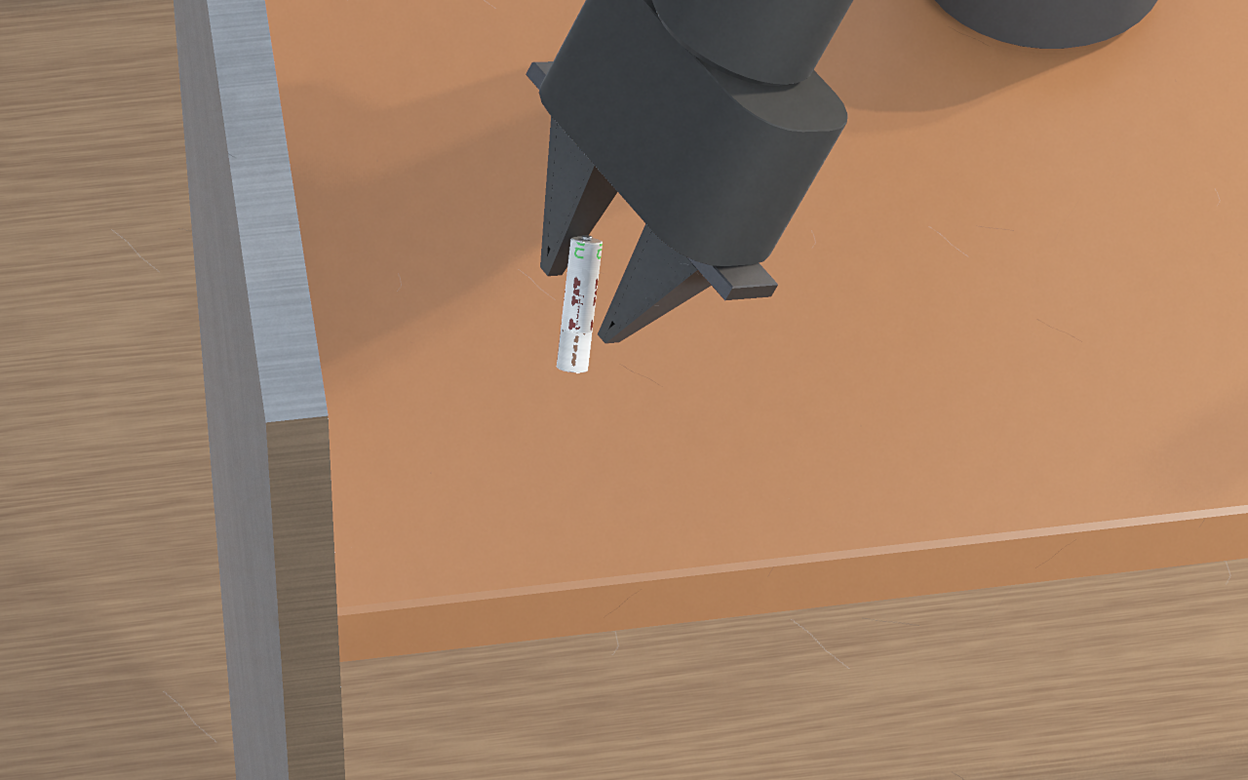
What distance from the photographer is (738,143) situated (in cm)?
130.4

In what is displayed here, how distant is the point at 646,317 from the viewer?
136.7 cm

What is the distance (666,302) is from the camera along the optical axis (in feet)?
4.458

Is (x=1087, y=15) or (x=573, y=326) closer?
(x=573, y=326)

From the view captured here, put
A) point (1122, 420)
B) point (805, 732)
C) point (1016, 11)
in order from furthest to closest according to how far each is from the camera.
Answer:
1. point (805, 732)
2. point (1016, 11)
3. point (1122, 420)

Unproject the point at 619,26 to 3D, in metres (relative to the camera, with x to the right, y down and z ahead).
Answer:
(-0.001, -0.115, 1.334)

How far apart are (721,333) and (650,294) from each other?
171 mm

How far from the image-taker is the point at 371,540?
4.782 ft

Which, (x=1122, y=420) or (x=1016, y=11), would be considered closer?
(x=1122, y=420)

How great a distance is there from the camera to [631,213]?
1.563 m

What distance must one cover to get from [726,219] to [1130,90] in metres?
0.340

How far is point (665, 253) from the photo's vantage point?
53.03 inches

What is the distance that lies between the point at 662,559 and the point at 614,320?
0.385ft

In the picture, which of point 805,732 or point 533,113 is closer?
point 533,113

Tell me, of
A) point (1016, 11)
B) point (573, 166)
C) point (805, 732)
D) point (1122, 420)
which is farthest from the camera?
point (805, 732)

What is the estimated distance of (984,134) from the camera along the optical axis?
159.4 centimetres

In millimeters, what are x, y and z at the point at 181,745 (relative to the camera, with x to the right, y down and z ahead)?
(-254, 204, 2419)

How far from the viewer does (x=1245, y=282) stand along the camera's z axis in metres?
1.547

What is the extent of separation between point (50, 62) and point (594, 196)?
57.41 inches

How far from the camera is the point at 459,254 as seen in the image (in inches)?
60.91

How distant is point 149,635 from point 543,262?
1.119 meters

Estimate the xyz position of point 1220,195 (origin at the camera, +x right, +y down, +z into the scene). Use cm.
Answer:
(22.3, -7.3, 157.6)

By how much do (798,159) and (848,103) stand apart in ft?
0.961
